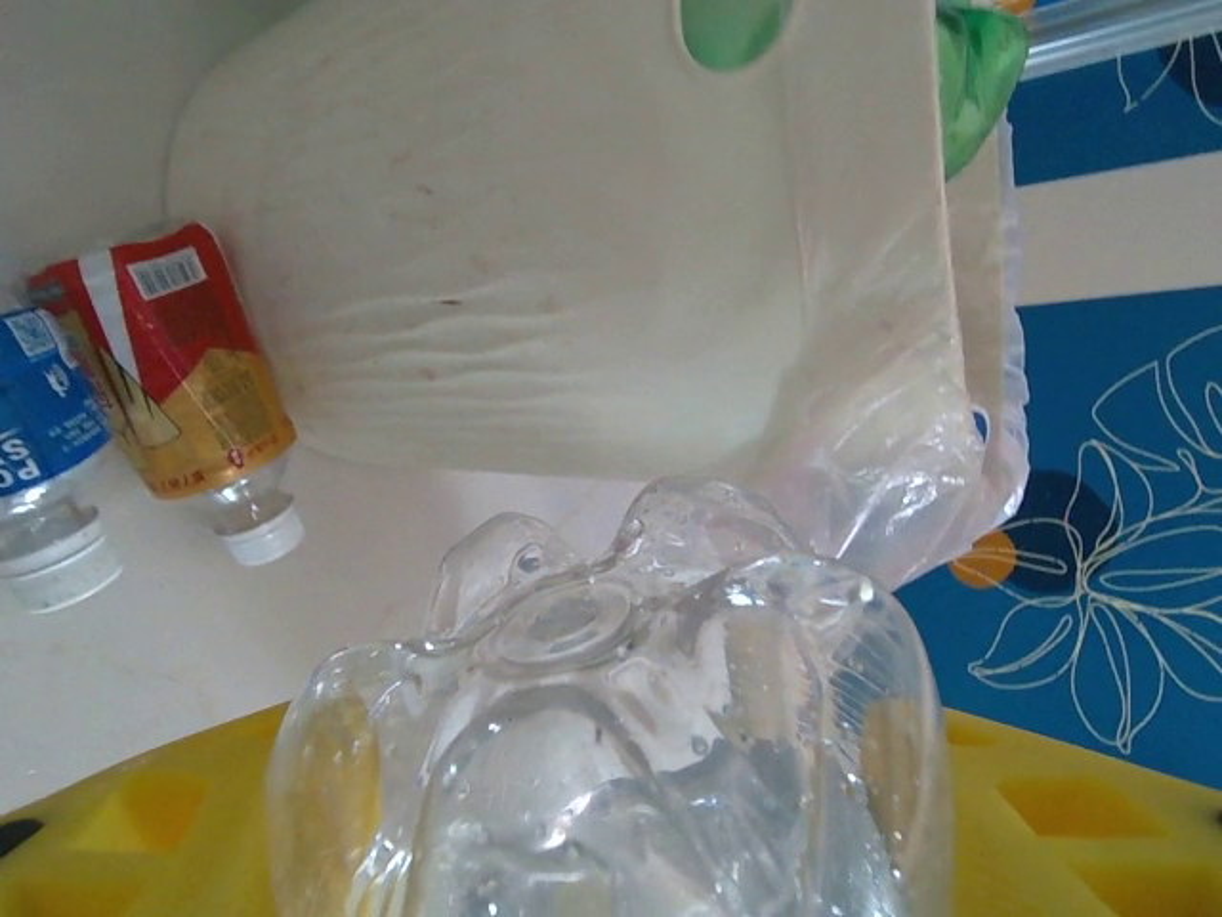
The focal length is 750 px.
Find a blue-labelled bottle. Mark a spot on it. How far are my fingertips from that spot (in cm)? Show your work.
Where the fingertips would meet: at (624, 737), depth ~ 9.4 cm
Blue-labelled bottle: at (58, 558), depth ~ 23.6 cm
Ahead = object depth - fingertip depth = 23.6 - 9.4 = 14.2 cm
Right of the fingertips ~ -17.7 cm
Down from the fingertips ~ -0.3 cm
Distance = sqrt(ahead**2 + right**2 + down**2) = sqrt(14.2**2 + (-17.7)**2 + (-0.3)**2) = 22.7 cm
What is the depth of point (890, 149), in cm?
15.6
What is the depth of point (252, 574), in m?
0.34
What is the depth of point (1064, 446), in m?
0.66
